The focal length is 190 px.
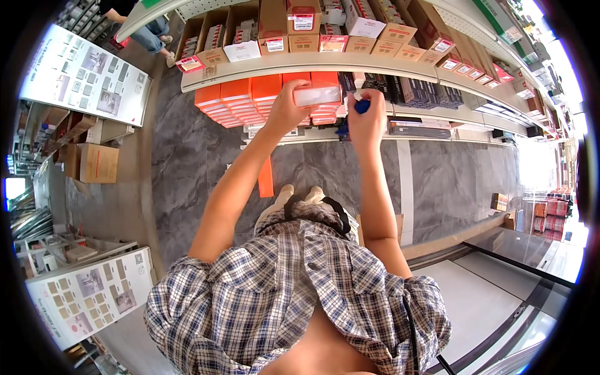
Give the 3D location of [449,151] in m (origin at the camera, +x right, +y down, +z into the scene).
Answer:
(1.542, -0.302, 1.507)

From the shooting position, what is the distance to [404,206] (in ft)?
5.005

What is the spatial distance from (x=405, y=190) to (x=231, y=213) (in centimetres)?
157.0

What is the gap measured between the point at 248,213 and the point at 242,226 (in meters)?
0.120

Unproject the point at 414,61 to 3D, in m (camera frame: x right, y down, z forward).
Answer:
(0.403, -0.415, 0.482)

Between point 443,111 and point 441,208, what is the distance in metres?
1.083

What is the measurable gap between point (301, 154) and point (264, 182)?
0.350m

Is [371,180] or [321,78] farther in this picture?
[321,78]

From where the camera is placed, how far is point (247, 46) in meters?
0.421

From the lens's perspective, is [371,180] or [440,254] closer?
[371,180]

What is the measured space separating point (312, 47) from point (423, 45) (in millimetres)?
383

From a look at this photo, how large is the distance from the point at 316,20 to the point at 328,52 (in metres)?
0.147

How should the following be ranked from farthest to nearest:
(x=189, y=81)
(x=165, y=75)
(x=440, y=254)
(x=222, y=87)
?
(x=165, y=75)
(x=440, y=254)
(x=222, y=87)
(x=189, y=81)

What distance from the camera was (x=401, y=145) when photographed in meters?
1.485

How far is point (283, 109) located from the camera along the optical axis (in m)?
0.361

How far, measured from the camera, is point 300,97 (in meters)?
0.371

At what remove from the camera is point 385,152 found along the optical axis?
1563 mm

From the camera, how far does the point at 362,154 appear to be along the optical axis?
1.098 ft

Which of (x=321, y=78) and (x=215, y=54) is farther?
(x=321, y=78)

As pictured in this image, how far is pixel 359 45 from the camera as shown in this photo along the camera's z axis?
446mm

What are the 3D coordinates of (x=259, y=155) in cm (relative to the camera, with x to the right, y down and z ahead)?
(-8.3, -5.3, 39.0)

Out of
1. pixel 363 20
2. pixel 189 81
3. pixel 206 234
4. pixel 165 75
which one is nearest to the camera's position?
pixel 206 234

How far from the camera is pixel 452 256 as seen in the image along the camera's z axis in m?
1.359
